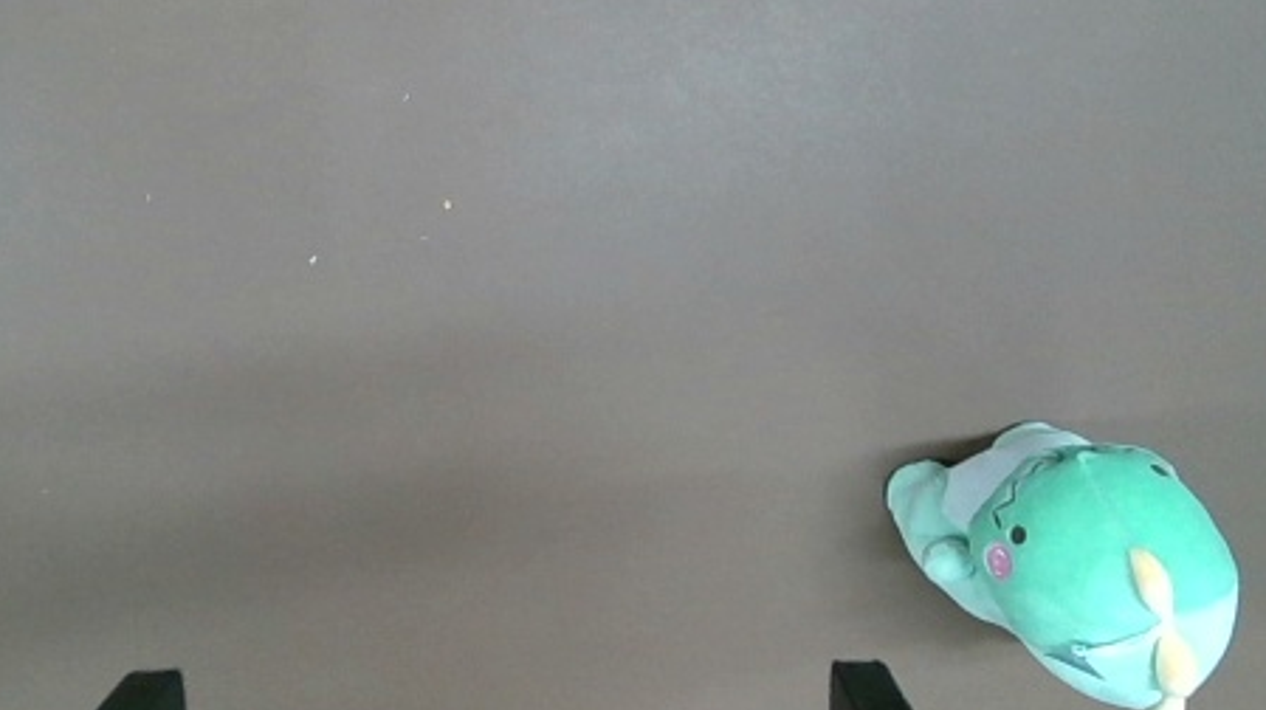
Q: Hey, how wide's the plush toy (inches)? Answer in JSON.
A: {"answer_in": 4}
Q: real length of the plush toy (inches)? Answer in JSON.
A: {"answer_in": 6}
Q: Let me know the depth of the plush toy. (in inches) Answer in JSON.
A: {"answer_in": 18}
